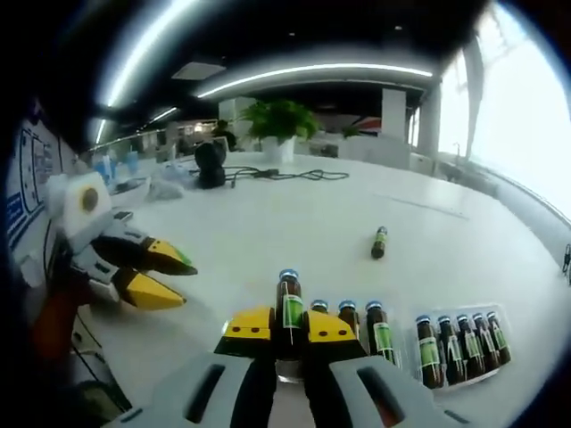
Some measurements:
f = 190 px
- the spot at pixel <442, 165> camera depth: 171.9 cm
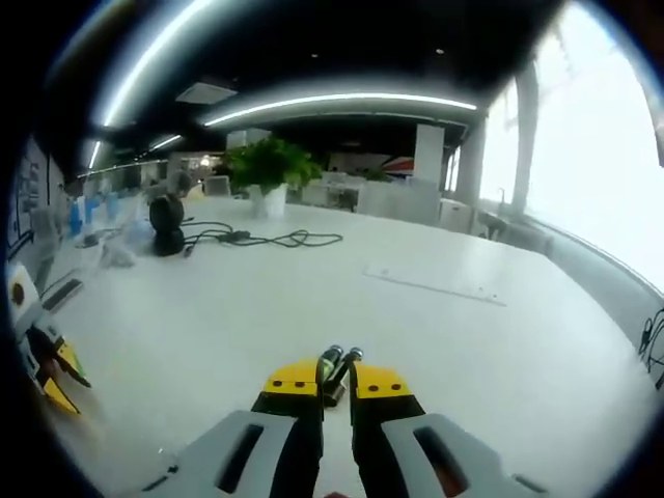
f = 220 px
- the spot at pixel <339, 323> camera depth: 26.7 cm
